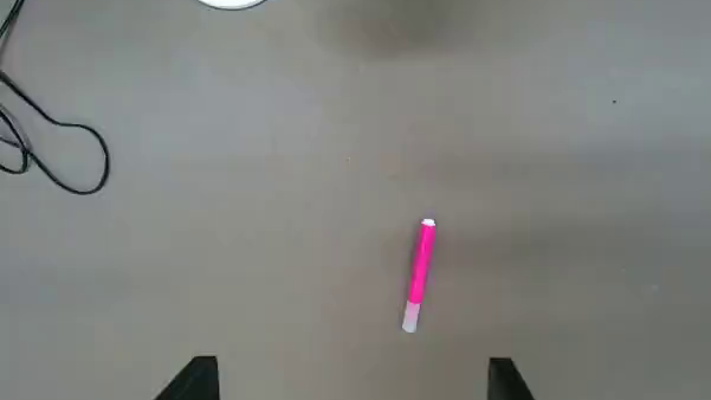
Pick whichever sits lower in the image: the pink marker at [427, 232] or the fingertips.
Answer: the fingertips
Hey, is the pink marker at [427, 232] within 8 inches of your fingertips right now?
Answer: no
